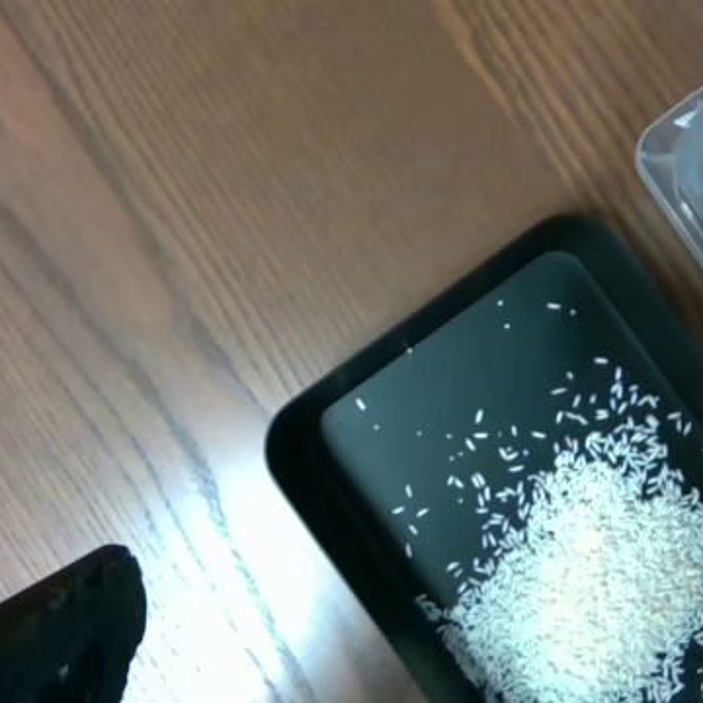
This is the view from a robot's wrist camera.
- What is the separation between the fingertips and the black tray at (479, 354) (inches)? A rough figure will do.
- 9 in
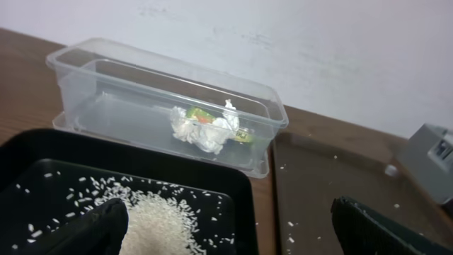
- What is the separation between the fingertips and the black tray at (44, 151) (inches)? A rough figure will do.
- 11 in
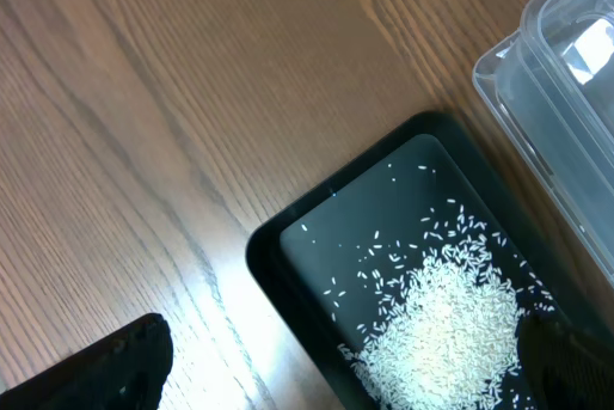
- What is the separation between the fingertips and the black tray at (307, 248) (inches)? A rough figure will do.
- 9 in
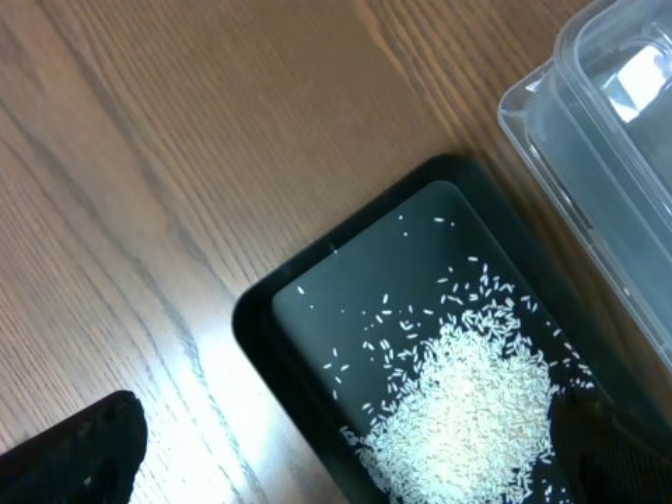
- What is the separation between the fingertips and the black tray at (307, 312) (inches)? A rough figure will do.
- 9 in
